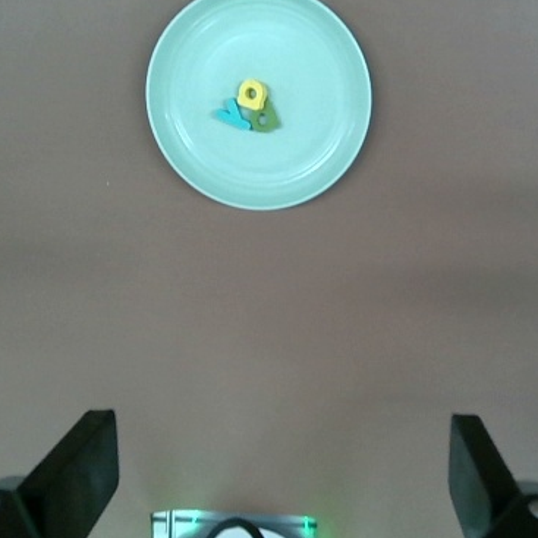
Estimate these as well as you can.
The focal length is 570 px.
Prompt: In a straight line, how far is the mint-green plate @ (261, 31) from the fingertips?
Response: 410 mm

